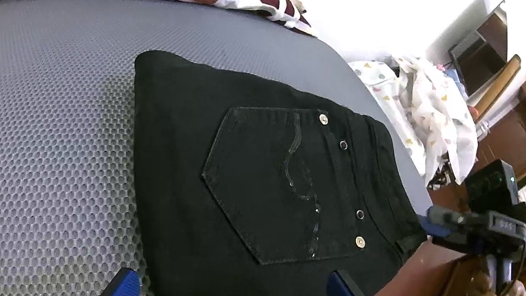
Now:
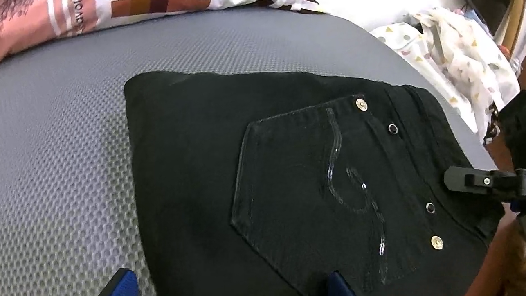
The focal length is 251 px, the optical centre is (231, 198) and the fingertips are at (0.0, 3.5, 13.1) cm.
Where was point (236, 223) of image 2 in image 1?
[205, 176]
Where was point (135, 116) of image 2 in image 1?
[143, 86]
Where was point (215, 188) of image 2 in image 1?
[194, 149]
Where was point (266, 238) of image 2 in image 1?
[226, 194]
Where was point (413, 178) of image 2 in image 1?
[351, 188]
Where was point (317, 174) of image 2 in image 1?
[275, 159]
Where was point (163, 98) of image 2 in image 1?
[167, 75]
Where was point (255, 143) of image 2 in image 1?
[232, 123]
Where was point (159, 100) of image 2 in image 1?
[164, 76]
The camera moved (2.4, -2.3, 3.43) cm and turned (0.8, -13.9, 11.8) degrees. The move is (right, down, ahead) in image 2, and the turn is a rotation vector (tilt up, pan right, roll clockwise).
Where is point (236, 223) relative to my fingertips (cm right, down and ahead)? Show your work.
Same point in image 1: (205, 176)
Lens distortion: small
Without the rotation = (205, 176) rotated by (-0.8, 13.9, -11.8) degrees = (262, 179)
Parallax in y = 179 - 223 = -44 px
Pixels from centre = 179 - 198 = -19 px
Depth = (focal length * move down - pixels from centre * move ahead) / parallax = (251 * (-2.3) - (-19) * 3.43) / (-44) = (-577.3 - (-65.17)) / (-44) = -512.13 / (-44) = 11.6 cm
Right of the camera = (x - centre x) * depth / focal length = (236 - 231) * 11.6 / 251 = 0.2 cm
Down from the camera = (y - centre y) * depth / focal length = (223 - 198) * 11.6 / 251 = 1.2 cm
Offset = (right, down, depth) - fingertips = (0.2, 1.2, 11.6) - (0.0, 3.5, 13.1) = (0.2, -2.3, -1.5) cm
Between the fingers? no
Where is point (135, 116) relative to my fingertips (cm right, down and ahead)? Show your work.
Same point in image 1: (143, 86)
Lens distortion: too large to triangulate
Estimated depth ~ 14.9 cm
Right of the camera ~ -6.3 cm
Down from the camera ~ -5.4 cm
Offset = (right, down, depth) - fingertips = (-6.3, -5.4, 14.9) - (0.0, 3.5, 13.1) = (-6.3, -8.9, 1.8) cm
Between the fingers? no
